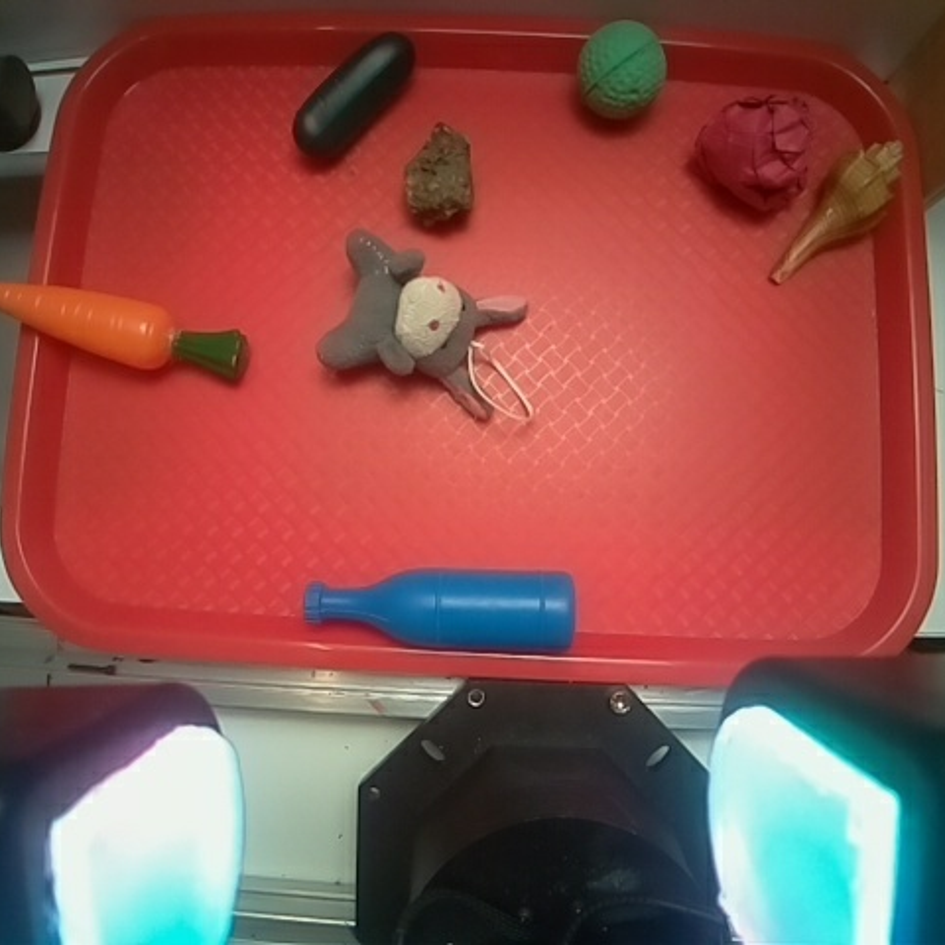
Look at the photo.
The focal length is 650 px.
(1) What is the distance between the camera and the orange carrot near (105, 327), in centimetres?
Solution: 27.8 centimetres
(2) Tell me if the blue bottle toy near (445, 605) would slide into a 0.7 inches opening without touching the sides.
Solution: no
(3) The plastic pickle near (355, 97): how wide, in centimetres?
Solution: 2.8 centimetres
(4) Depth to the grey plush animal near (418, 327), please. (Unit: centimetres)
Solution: 25.9 centimetres
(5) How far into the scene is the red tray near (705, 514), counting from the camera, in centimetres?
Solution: 28.7 centimetres
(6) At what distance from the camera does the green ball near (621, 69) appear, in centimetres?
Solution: 27.6 centimetres
